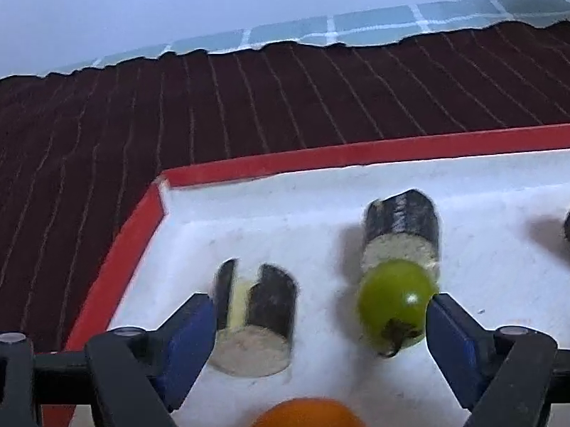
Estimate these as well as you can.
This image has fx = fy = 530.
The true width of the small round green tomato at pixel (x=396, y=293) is 31 mm.
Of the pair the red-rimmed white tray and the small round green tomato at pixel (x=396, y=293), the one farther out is the red-rimmed white tray.
